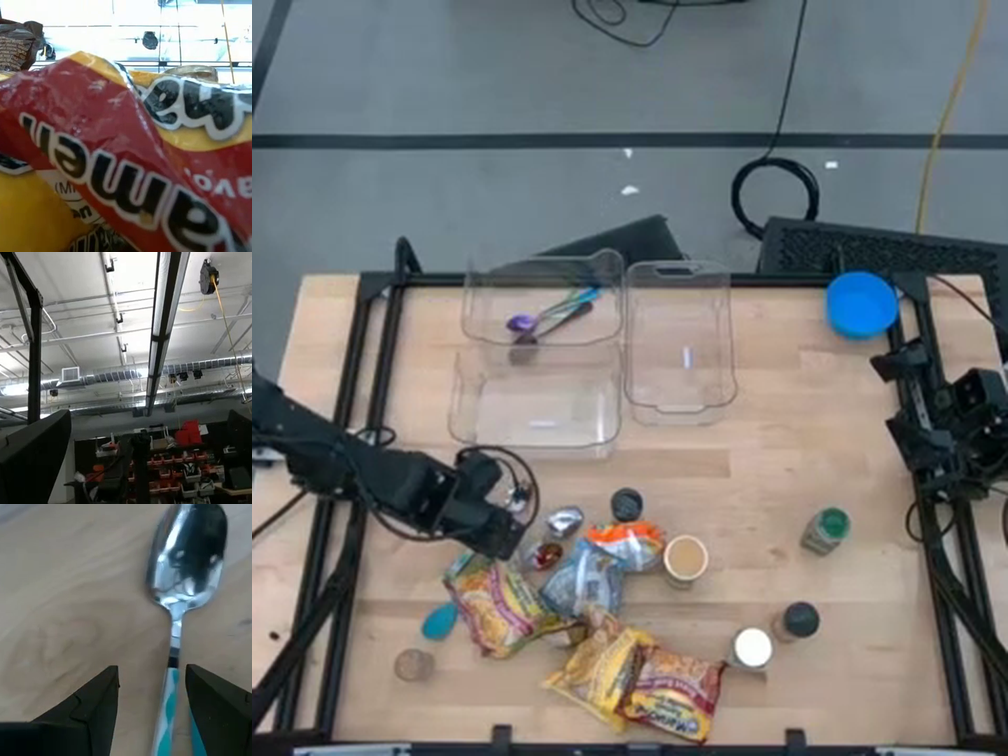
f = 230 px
For the TCP to reach the steel spoon @ (187, 552), what translation is needed in the TCP frame? right by 17 millimeters, then up by 54 millimeters, then forward by 16 millimeters
What is the teal-and-white striped handle @ (168, 707)'s position relative to the fingertips, in the tool frame? right by 10 millimeters, then down by 21 millimeters, then back by 0 millimeters
